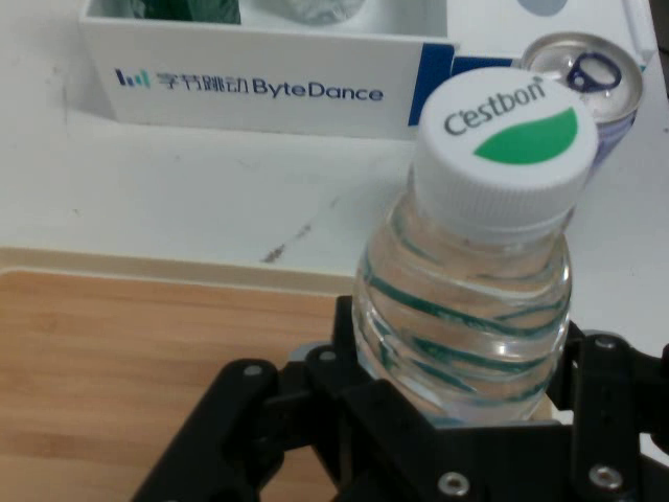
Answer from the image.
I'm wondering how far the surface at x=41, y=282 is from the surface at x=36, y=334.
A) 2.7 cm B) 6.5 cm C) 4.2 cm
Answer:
A)
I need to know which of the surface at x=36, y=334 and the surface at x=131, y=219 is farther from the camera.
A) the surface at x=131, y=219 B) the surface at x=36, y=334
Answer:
A)
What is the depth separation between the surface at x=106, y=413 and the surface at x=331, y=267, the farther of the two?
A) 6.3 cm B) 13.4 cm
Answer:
A)
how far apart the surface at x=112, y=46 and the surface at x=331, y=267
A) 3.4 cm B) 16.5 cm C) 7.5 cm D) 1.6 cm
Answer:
B)
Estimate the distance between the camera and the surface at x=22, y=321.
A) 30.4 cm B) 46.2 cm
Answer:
A)
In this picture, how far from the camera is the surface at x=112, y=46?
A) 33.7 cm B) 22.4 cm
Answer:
A)
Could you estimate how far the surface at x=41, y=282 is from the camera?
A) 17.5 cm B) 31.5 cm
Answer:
B)
